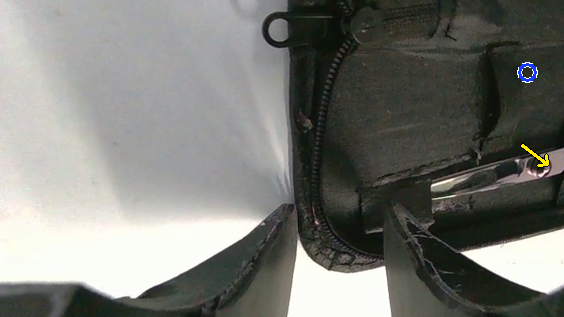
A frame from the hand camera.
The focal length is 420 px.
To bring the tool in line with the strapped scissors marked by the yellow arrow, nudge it right.
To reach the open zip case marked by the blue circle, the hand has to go right.
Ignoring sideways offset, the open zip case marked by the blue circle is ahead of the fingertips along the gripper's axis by 5.4 centimetres.
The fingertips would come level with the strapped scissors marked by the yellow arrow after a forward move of 3.6 centimetres.
